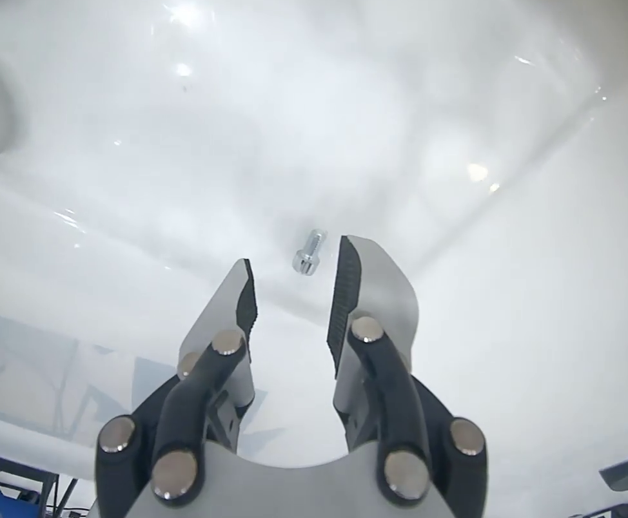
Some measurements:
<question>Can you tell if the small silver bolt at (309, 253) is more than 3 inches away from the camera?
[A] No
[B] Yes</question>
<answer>B</answer>
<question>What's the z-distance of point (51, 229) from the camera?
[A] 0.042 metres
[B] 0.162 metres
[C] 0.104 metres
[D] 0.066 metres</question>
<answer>B</answer>
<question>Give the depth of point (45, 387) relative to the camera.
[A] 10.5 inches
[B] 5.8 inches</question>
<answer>A</answer>
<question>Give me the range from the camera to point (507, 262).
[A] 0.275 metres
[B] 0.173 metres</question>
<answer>B</answer>
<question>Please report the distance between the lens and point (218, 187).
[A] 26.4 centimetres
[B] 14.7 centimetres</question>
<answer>B</answer>
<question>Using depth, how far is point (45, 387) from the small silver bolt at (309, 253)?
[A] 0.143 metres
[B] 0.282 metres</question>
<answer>B</answer>
